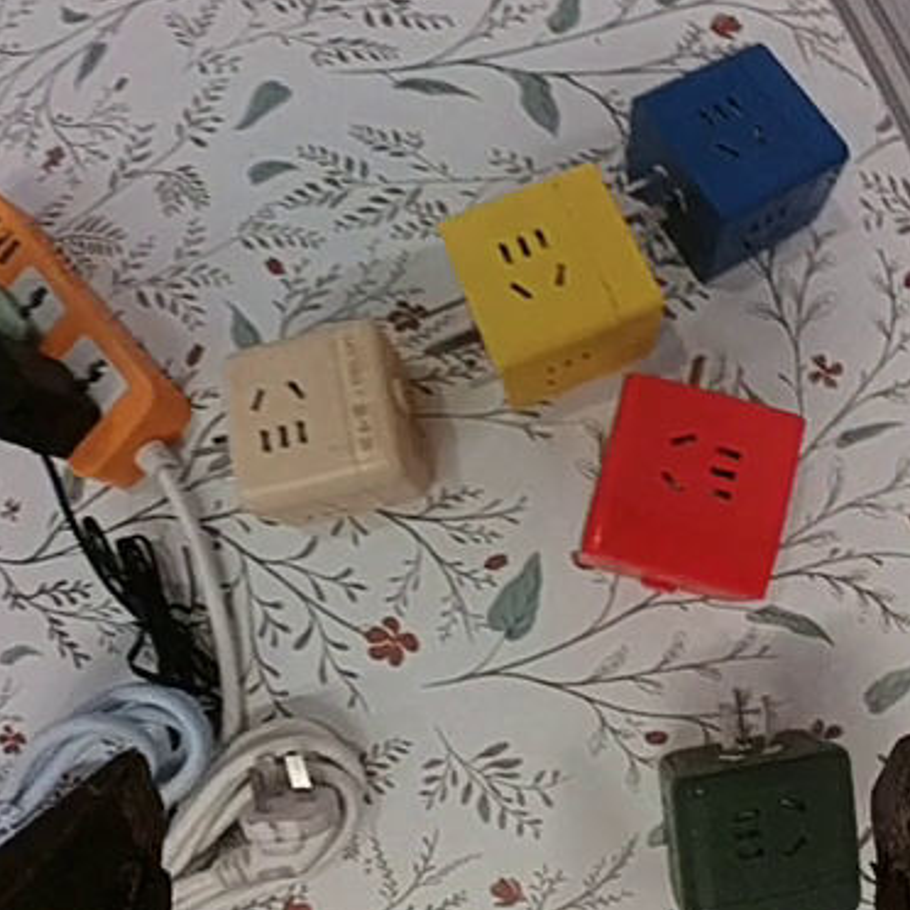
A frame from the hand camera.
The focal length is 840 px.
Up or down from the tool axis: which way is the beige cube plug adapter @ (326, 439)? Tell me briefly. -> Move down.
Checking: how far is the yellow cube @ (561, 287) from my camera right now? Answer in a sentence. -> In camera coordinates, the yellow cube @ (561, 287) has a depth of 26.6 cm.
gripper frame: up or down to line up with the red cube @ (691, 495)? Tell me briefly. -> You'd move down.
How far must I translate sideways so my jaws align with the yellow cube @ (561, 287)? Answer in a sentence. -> Measured sideways from the fingers, the position of the yellow cube @ (561, 287) is 1.7 cm right.
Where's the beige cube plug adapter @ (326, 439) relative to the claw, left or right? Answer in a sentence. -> Aligning the TCP with the beige cube plug adapter @ (326, 439) requires a shift to the left.
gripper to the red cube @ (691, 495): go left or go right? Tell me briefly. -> Measured against the claw, the red cube @ (691, 495) lies right.
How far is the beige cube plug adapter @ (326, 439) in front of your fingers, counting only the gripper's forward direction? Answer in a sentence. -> In the pointing direction, the distance still to close between the jaws and the beige cube plug adapter @ (326, 439) is 16.5 cm.
